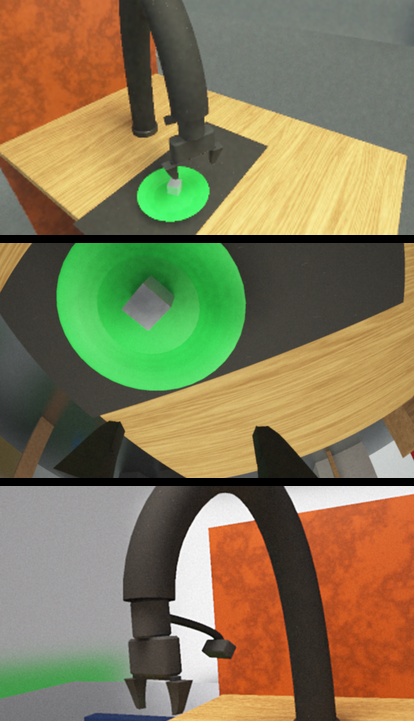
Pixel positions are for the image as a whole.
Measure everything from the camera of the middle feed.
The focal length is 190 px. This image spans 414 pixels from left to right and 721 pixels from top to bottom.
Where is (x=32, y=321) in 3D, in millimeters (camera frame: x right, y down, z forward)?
(-219, -51, 165)

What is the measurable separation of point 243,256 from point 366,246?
0.497 feet

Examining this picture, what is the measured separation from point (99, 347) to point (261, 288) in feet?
0.583

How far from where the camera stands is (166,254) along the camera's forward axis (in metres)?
0.140

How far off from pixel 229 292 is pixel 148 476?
2701 millimetres

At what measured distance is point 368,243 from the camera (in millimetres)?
130

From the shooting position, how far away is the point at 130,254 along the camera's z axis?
0.449ft

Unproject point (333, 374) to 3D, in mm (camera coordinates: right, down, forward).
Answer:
(190, 19, 245)

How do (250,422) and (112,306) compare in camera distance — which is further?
(250,422)

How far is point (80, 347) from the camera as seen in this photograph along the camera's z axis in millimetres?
174

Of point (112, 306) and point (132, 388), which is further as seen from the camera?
point (132, 388)

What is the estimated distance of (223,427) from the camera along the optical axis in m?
0.304

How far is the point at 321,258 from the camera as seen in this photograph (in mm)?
147

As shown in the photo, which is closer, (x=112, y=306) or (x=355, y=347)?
(x=112, y=306)

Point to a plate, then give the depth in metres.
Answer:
[180,332], 0.188 metres

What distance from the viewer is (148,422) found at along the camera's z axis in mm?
289

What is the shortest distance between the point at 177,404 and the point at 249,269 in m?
0.195

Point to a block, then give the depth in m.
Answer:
(149,303), 0.139 m

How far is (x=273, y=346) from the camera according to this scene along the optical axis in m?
0.209
